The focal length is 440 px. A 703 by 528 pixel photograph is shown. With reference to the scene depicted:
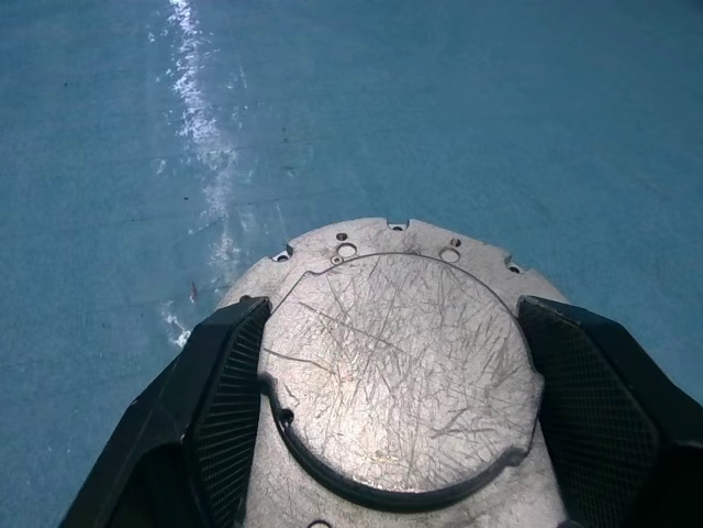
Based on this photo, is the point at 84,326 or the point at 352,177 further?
the point at 352,177

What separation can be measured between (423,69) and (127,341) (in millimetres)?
185

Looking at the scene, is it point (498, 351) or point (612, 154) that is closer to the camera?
point (498, 351)

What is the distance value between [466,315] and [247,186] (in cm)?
10.7

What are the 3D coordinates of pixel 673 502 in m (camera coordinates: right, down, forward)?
(0.045, 0.033, 0.059)

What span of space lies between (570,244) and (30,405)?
18.3 centimetres

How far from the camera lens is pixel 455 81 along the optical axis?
0.22 m

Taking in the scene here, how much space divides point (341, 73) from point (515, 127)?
0.289 feet

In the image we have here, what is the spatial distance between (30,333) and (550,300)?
0.14 meters

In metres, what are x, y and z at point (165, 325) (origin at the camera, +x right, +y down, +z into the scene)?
(-0.056, 0.019, 0.134)

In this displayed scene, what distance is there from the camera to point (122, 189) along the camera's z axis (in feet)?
0.54

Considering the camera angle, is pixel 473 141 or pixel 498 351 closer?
pixel 498 351

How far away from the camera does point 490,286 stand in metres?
0.10

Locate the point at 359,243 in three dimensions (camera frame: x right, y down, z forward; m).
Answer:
(0.004, -0.005, 0.112)

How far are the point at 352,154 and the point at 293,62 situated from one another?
72 millimetres

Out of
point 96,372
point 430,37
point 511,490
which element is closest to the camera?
point 511,490

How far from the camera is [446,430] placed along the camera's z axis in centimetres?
7.9

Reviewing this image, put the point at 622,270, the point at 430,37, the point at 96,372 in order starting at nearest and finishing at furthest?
the point at 96,372 → the point at 622,270 → the point at 430,37

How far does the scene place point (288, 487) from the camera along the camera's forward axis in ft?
0.25

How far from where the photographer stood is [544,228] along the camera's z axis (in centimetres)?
16.7

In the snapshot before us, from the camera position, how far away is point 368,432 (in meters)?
0.08

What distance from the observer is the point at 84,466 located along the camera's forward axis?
4.31 inches

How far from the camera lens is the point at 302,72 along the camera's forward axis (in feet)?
0.70
